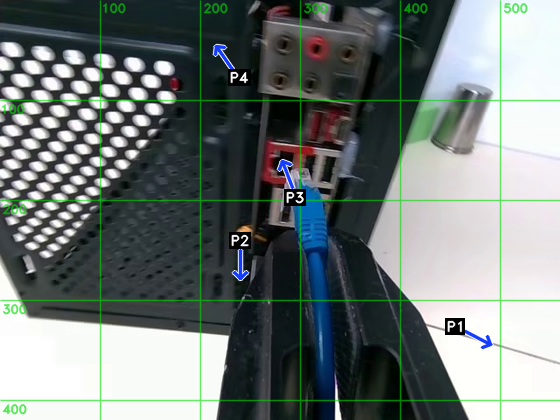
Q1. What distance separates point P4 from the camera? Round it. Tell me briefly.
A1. About 12 cm.

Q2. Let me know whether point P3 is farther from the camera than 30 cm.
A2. no

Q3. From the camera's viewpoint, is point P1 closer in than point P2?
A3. no

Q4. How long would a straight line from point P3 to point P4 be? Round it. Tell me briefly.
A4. About 5 cm apart.

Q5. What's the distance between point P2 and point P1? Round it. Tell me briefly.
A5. Roughly 18 cm.

